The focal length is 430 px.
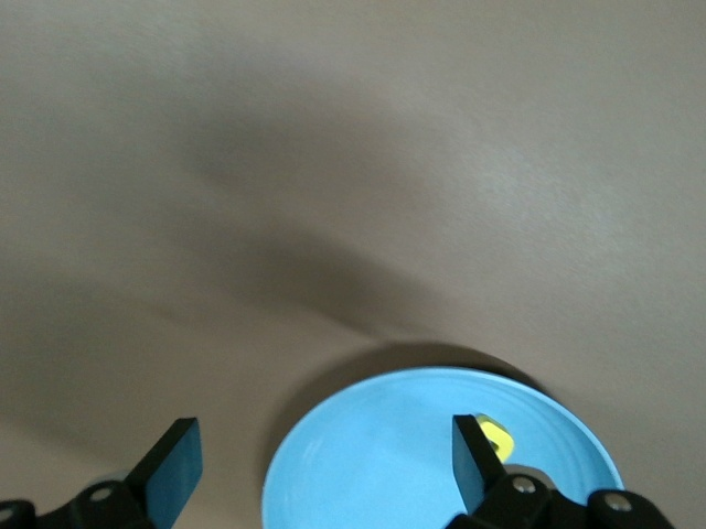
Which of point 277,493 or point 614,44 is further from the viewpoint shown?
point 277,493

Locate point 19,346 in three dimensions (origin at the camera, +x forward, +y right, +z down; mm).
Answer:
(256, -204, 49)

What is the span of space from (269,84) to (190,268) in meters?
0.106

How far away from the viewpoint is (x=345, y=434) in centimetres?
24.4

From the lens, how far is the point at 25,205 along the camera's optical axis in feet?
0.766

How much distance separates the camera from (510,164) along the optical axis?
207 mm

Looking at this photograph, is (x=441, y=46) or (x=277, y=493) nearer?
(x=441, y=46)

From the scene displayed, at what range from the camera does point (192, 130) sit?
0.216 meters

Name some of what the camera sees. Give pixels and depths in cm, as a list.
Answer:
- blue plate (397,463): 24.7 cm

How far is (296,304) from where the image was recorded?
234mm

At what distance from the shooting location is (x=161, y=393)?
0.838 feet

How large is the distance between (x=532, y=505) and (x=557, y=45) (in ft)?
0.622

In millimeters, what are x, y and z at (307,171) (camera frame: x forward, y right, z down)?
(216, -24, -48)

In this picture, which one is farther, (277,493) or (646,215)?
(277,493)

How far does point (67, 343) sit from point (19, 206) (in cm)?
8.3

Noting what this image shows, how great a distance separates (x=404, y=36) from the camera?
0.647 feet

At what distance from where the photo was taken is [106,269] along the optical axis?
239mm

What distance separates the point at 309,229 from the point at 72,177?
0.131 meters
